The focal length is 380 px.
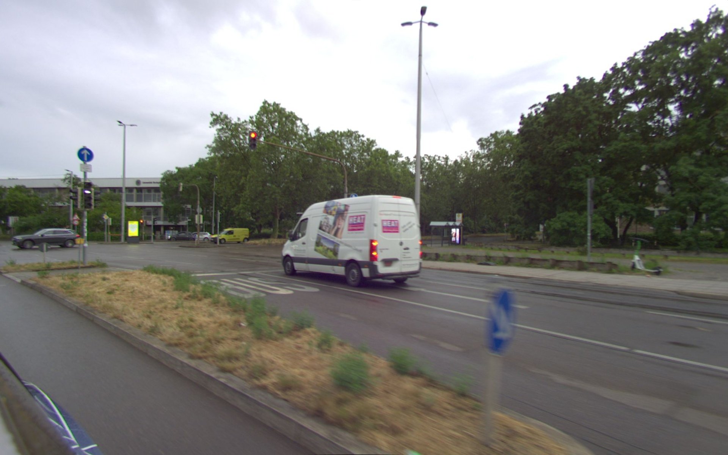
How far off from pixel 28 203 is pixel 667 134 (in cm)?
8429

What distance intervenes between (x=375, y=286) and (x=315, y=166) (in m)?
31.1

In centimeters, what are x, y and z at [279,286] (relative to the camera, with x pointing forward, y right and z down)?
(1109, -230, 173)

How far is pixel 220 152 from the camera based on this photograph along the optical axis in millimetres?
44443

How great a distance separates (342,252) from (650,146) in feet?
119

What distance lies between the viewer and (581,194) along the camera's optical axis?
121 feet

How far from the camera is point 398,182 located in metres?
51.8

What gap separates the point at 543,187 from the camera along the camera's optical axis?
34.1 meters

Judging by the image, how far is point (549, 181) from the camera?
33.4m

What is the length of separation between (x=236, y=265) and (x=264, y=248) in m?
20.1

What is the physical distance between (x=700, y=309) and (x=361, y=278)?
24.5 ft

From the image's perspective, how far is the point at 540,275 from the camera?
13.3 metres

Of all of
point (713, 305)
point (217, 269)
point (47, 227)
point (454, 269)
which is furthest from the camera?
point (47, 227)

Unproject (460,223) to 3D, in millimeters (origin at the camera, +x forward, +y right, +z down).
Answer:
(48032, 12958, -270)

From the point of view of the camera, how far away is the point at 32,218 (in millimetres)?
61711

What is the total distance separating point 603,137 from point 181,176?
57.8 meters

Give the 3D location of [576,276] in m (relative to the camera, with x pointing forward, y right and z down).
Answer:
(12.85, 7.39, 1.66)

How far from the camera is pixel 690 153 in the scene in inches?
1102

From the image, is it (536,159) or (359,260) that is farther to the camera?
(536,159)

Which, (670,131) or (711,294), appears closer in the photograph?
(711,294)

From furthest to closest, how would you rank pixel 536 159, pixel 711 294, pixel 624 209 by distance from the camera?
1. pixel 536 159
2. pixel 624 209
3. pixel 711 294

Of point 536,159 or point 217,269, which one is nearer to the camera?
point 217,269

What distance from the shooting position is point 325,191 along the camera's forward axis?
4167 centimetres
